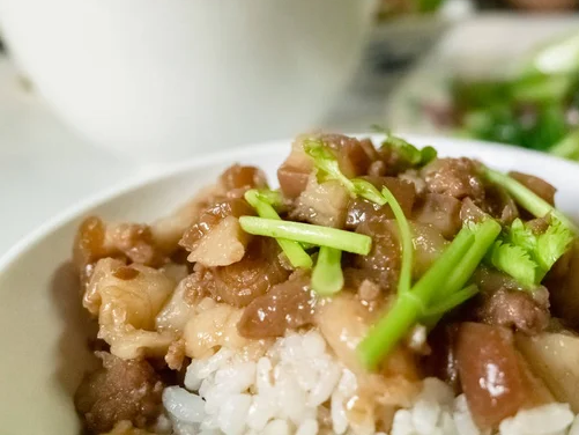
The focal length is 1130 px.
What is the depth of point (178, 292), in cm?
19.2
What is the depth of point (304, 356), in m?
0.175
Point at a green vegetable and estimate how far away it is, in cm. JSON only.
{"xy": [429, 292], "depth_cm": 16.9}
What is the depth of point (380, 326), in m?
0.165
